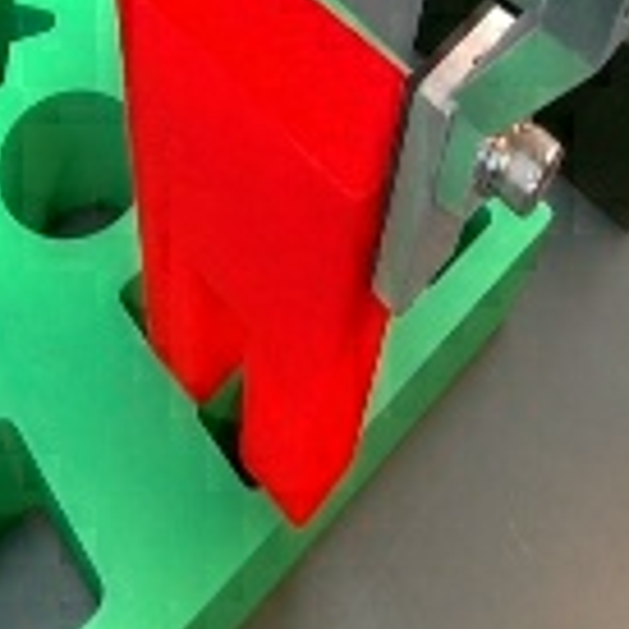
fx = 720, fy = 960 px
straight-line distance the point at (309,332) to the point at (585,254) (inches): 8.2
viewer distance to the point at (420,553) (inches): 9.9
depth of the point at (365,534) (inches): 9.9
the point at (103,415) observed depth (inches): 8.0
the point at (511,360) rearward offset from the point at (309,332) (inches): 5.7
